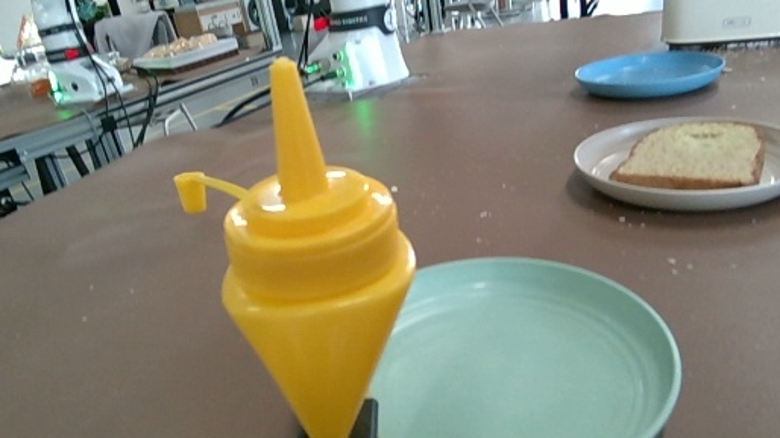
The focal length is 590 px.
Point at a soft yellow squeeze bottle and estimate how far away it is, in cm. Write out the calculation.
Location: (322, 259)
Endpoints: (229, 269), (394, 319)
Size in the image = sqrt((394 - 229)^2 + (319 - 269)^2) = 172 px
True size ≈ 3.6 cm
Distance from the camera = focal length * true size / size in the image = 590 * 3.6 / 172 = 12.3 cm
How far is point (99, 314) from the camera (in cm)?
48.2
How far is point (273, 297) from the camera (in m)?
0.116
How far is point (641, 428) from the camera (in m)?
0.267
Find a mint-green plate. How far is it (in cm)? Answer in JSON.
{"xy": [527, 376], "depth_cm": 32.6}
